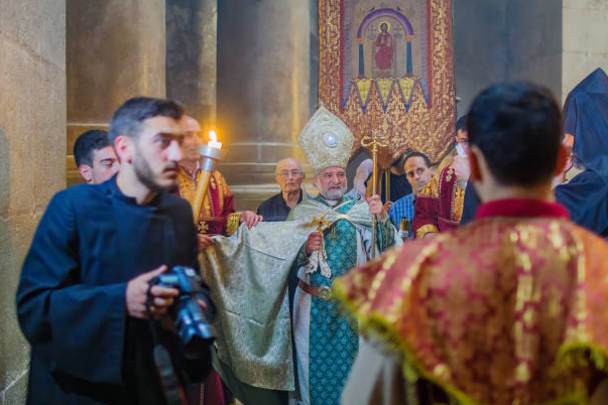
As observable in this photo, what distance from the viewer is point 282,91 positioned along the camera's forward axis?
724cm

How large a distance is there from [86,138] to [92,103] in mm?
1928

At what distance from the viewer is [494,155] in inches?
55.1

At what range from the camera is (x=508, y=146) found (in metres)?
1.38

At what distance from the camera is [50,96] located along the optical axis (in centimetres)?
330

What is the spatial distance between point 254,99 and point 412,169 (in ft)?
7.48

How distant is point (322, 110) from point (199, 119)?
353 cm

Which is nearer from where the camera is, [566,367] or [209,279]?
[566,367]

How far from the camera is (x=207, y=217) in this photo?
15.1 feet

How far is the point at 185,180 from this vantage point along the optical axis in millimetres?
4494

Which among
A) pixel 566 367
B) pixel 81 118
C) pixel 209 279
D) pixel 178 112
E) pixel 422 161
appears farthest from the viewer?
pixel 422 161

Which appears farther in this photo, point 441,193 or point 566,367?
point 441,193

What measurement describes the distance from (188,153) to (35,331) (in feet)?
2.27

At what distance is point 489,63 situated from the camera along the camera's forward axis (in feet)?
28.6

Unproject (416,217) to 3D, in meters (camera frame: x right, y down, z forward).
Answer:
(0.86, 0.11, 4.75)

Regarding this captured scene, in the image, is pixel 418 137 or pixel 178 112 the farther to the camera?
pixel 418 137

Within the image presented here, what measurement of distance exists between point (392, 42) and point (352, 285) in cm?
727

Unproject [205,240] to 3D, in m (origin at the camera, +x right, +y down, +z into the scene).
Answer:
(-0.62, 0.24, 3.92)

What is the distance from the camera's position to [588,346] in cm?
126

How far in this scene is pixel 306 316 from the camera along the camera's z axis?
14.5ft

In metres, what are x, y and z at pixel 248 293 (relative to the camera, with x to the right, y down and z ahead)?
(-0.37, 0.61, 4.18)

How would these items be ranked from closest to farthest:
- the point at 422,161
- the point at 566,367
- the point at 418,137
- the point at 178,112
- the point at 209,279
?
the point at 566,367 → the point at 178,112 → the point at 209,279 → the point at 422,161 → the point at 418,137

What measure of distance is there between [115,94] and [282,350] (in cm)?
242
